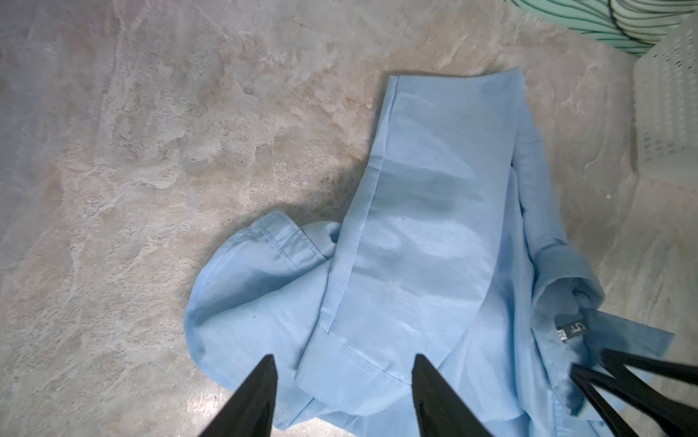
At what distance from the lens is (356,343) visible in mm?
220

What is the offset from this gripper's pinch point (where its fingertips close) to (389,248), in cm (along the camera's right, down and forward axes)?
(4.4, -2.9, 13.6)

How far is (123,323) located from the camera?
0.734 feet

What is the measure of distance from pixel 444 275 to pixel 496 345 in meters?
0.117

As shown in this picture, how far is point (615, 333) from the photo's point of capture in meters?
0.270

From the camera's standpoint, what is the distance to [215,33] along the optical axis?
10.47 inches

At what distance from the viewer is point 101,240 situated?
8.88 inches

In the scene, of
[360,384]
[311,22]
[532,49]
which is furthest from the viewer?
[532,49]

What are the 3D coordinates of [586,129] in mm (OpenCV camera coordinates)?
(386, -141, 387)

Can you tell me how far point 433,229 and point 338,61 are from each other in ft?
0.720

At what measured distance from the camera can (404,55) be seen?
32.0 centimetres

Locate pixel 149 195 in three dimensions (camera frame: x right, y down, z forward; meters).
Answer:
(-0.189, -0.027, 0.238)

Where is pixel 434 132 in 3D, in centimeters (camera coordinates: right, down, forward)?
(10.8, -10.2, 29.1)

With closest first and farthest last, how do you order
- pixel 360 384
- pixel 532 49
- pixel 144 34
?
pixel 360 384
pixel 144 34
pixel 532 49

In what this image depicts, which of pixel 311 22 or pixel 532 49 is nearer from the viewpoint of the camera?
pixel 311 22

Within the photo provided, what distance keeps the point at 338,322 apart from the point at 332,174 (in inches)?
5.90

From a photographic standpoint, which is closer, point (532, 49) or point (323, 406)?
point (323, 406)

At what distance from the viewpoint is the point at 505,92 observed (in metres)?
0.325

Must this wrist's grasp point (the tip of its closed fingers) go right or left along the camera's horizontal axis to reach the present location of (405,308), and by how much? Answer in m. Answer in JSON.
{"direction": "right", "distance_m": 0.057}

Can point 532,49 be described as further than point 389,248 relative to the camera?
Yes

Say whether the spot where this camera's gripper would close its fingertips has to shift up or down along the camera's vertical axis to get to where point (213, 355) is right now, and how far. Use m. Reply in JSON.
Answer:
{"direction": "down", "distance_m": 0.057}

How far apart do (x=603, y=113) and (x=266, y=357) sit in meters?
0.589

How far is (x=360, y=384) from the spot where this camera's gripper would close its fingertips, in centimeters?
15.4

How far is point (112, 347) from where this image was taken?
0.220m

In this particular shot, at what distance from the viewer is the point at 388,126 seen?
28.7cm

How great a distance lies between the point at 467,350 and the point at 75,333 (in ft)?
1.233

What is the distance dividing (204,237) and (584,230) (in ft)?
1.695
